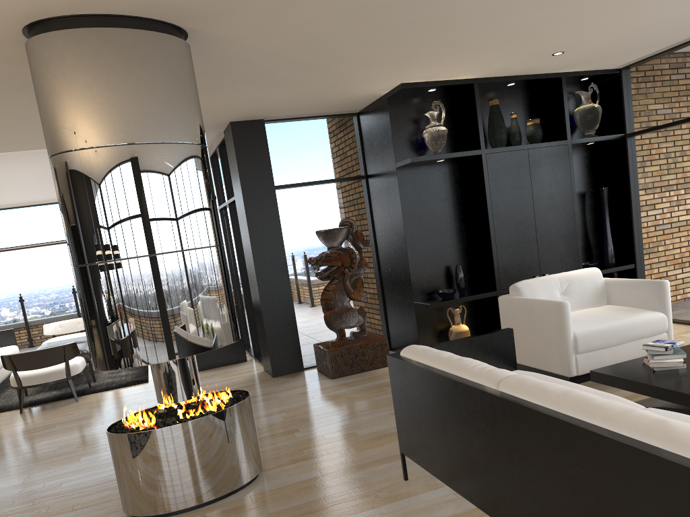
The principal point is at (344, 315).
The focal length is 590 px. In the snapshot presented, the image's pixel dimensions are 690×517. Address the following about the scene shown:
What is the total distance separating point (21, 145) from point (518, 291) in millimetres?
4892

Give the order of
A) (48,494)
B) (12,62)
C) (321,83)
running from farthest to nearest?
1. (321,83)
2. (48,494)
3. (12,62)

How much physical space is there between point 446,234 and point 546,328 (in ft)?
6.82

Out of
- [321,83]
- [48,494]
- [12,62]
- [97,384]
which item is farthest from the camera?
[97,384]

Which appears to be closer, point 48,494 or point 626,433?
point 626,433

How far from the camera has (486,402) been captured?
7.86ft

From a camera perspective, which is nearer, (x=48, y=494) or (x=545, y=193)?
(x=48, y=494)

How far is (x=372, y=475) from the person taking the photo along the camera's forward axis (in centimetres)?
357

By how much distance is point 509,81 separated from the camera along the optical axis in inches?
235

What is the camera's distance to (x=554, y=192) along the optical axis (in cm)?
620

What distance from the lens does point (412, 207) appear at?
606cm

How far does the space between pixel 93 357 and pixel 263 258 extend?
3.20 metres

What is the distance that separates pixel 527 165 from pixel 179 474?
180 inches

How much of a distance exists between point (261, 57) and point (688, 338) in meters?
4.54

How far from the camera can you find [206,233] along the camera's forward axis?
3458 mm

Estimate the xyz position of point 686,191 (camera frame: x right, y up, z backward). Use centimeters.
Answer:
(340, 124, -592)

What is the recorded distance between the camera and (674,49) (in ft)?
18.8

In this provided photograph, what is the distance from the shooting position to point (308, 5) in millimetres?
3350

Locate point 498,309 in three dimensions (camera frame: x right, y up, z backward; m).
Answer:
(1.57, 0.06, -6.11)

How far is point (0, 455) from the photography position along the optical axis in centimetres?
511

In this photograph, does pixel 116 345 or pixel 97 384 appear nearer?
pixel 116 345

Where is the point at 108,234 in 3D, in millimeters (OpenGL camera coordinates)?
(-1258, 430, -3160)

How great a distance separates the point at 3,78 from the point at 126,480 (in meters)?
2.67
